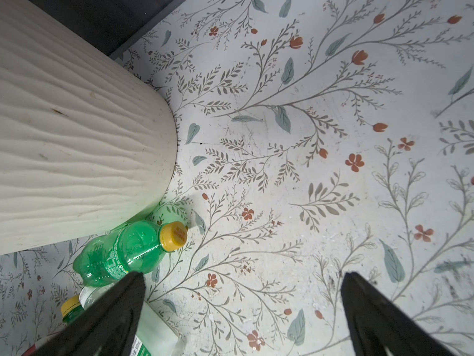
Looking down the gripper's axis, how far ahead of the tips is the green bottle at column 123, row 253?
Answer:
11 cm
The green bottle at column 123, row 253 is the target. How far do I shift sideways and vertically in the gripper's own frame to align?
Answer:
left by 14 cm; down by 11 cm
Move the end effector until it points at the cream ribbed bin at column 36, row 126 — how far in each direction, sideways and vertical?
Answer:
left by 15 cm; up by 4 cm
